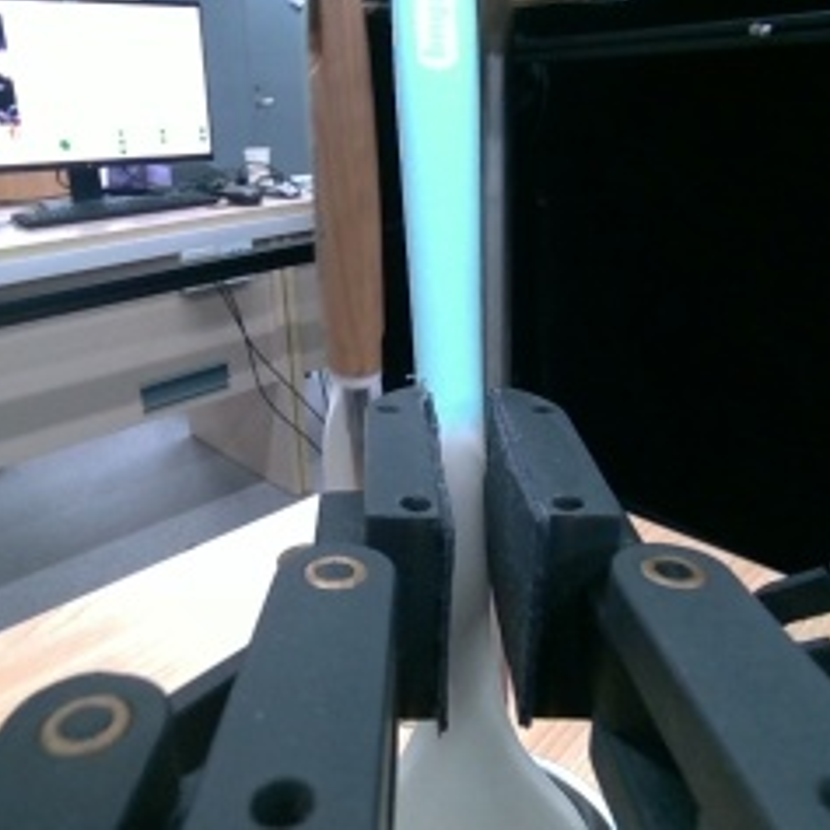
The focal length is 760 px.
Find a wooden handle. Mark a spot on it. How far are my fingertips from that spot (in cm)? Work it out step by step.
Where the fingertips would meet: at (443, 460), depth ≈ 11.4 cm
Wooden handle: at (348, 215), depth ≈ 21.1 cm
Ahead = object depth - fingertip depth = 21.1 - 11.4 = 9.7 cm
Right of the fingertips ≈ -1.8 cm
Down from the fingertips ≈ -6.2 cm
Straight-line distance = √(ahead² + right² + down²) = √(9.7² + (-1.8)² + (-6.2)²) = 11.7 cm
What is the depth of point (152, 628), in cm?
56.3
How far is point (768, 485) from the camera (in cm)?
129.1
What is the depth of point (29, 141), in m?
1.633
